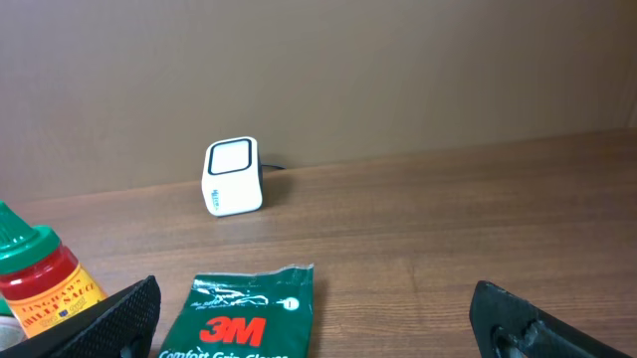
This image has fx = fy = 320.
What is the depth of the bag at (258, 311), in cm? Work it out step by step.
True size ~ 13.2 cm
Endpoints: (181, 311), (312, 311)
Apparent size = 312 - 181 = 131 px
Depth = focal length * true size / apparent size = 320 * 13.2 / 131 = 32.2 cm
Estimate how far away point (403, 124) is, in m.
0.60
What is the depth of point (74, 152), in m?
0.65
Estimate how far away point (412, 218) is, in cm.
43.4
